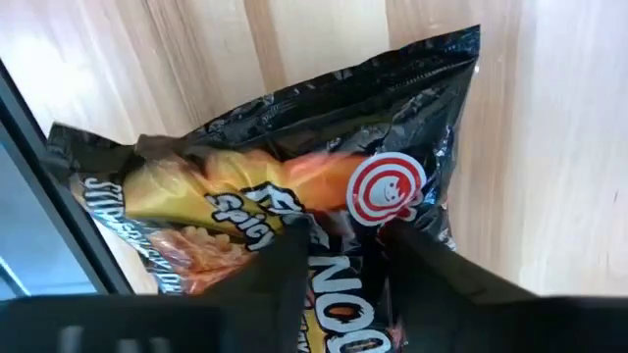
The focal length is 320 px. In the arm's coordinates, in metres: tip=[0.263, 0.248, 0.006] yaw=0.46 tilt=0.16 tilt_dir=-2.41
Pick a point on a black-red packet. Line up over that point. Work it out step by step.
Black-red packet: at (324, 186)
Where the gripper would land: (348, 232)
Error right in the image ≈ -0.006 m
Error up in the image ≈ 0.026 m
Image right, in the arm's axes = (cos(yaw), sin(yaw)) = (cos(0.46), sin(0.46)) = (0.896, 0.444)
Image up, in the arm's axes = (-sin(yaw), cos(yaw)) = (-0.444, 0.896)
Move = error right * image right + error up * image up = -0.006 * (0.896, 0.444) + 0.026 * (-0.444, 0.896) = (-0.017, 0.021) m
Goal = tip + move = (0.263, 0.248) + (-0.017, 0.021) = (0.246, 0.269) m
Distance to move = sqrt((-0.017)^2 + 0.021^2) = 0.027 m
Lined up before moving (within 0.02 m)? 0.027 >= 0.02, so no
